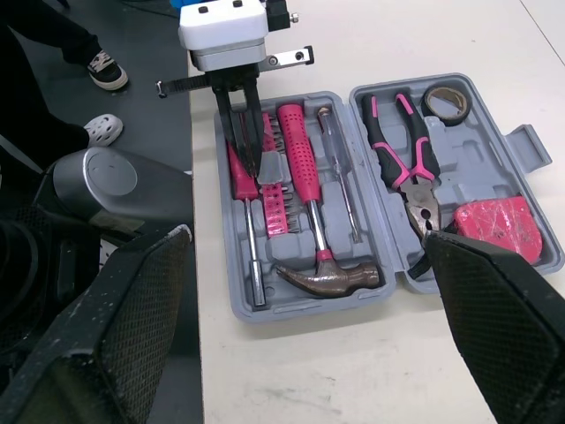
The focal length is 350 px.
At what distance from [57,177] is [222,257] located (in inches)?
8.63

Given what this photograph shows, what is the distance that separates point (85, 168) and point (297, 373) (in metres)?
0.304

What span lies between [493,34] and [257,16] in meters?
0.330

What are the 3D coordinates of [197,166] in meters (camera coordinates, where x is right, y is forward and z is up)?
(-0.083, 0.330, 0.045)

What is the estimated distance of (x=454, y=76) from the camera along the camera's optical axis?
1.082 ft

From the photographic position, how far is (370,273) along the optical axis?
25.9 centimetres

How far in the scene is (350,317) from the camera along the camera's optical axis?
0.264 meters

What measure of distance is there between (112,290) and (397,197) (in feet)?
0.836

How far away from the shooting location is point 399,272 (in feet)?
0.853

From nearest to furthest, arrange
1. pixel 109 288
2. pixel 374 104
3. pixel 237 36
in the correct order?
pixel 109 288 → pixel 237 36 → pixel 374 104

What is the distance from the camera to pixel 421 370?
247 millimetres

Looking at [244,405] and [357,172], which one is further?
[357,172]

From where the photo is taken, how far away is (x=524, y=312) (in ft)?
0.203

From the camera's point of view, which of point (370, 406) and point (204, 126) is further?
point (204, 126)

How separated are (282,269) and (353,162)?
11.0 cm

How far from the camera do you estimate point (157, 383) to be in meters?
0.072

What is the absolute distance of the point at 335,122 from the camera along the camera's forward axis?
0.319 meters

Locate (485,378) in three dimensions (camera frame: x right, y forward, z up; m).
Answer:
(0.044, 0.074, -0.036)

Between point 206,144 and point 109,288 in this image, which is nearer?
point 109,288

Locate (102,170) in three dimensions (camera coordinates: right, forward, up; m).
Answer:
(-0.205, 0.388, 0.048)

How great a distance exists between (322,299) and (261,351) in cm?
5.9

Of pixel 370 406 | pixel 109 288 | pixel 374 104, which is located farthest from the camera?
pixel 374 104

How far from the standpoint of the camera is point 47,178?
1.207ft
